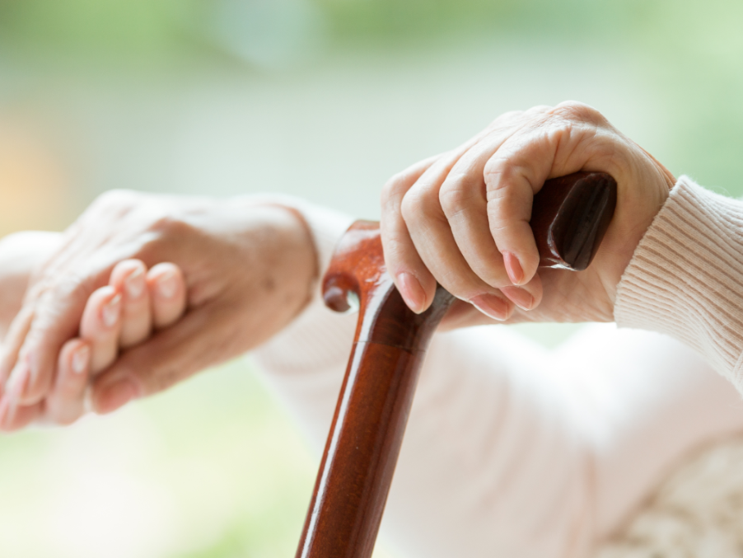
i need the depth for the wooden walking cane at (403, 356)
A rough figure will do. 40cm
